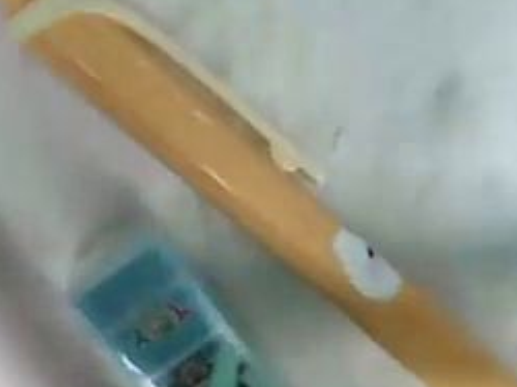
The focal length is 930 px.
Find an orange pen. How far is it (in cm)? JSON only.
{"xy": [114, 56], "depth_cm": 13.2}
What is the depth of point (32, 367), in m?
0.146
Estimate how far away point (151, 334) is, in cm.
14.5
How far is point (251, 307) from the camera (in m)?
0.156
